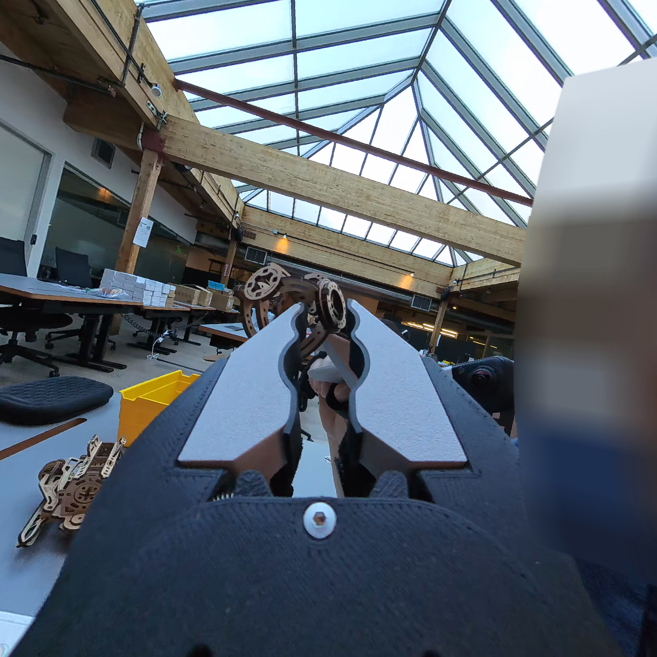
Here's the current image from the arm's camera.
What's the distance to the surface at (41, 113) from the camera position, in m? 3.722 m from the camera.
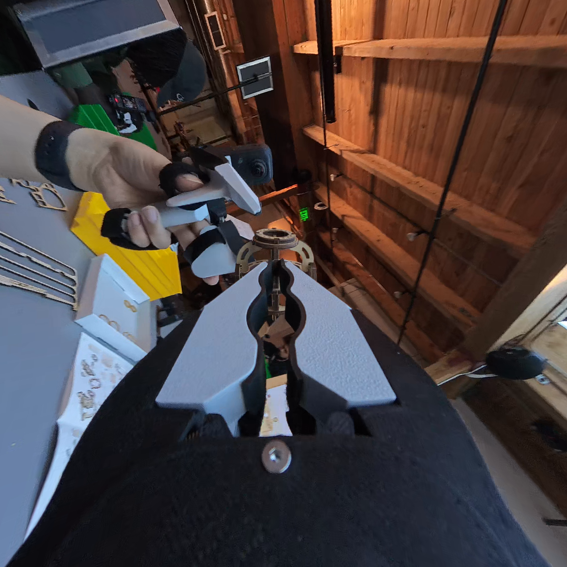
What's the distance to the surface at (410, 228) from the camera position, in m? 3.625 m from the camera.
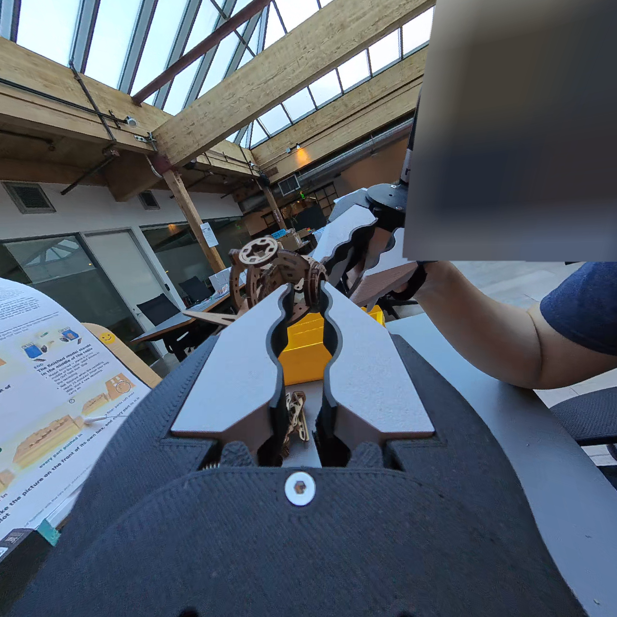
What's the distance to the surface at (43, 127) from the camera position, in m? 2.838 m from the camera.
